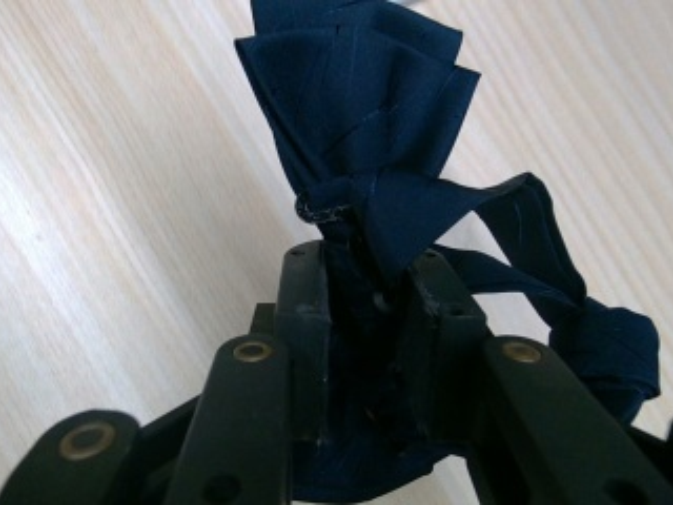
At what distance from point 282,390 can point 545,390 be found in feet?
0.12

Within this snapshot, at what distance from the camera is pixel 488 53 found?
0.661ft

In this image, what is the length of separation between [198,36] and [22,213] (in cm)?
9.0

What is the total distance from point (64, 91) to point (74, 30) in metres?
0.02

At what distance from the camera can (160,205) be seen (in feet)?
0.53

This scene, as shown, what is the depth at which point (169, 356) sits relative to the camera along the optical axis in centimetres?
15.6

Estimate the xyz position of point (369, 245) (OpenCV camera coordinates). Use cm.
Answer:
(0.7, -0.2, 9.6)

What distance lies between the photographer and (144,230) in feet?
0.52

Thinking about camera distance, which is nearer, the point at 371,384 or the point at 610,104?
the point at 371,384

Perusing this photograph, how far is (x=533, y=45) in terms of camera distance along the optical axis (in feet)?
0.68

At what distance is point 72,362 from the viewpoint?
14.8 cm

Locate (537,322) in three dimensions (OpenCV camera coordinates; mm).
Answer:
(84, 30, 194)

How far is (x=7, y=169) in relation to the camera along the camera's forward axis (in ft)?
0.49

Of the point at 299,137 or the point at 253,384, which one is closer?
the point at 253,384

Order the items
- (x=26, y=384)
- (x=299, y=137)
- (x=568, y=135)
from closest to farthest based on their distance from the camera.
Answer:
1. (x=299, y=137)
2. (x=26, y=384)
3. (x=568, y=135)

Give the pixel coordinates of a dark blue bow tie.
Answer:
(369, 127)

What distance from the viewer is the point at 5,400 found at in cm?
14.2

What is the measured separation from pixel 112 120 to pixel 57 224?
0.04m
